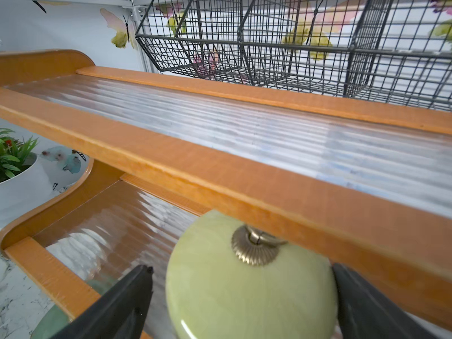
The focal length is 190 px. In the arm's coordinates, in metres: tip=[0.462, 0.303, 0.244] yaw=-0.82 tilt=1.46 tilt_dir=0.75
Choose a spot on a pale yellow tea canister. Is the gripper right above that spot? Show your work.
Pale yellow tea canister: pixel (245, 293)
Where the gripper would land: (237, 276)
Gap right in the picture ≈ 0.003 m
Gap up in the picture ≈ -0.016 m
Picture right, in the arm's axes = (cos(yaw), sin(yaw)) = (cos(-0.82), sin(-0.82)) = (0.682, -0.731)
Picture up, in the arm's axes = (-sin(yaw), cos(yaw)) = (0.731, 0.682)
Move = gap right × picture right + gap up × picture up = 0.003 × (0.682, -0.731) + (-0.016) × (0.731, 0.682) = (-0.010, -0.013) m
New position = tip + move = (0.462, 0.303) + (-0.010, -0.013) = (0.452, 0.290) m
Length of the move = √((-0.010)² + (-0.013)²) = 0.016 m
Lined up (within 0.02 m)? 0.016 < 0.02, so yes
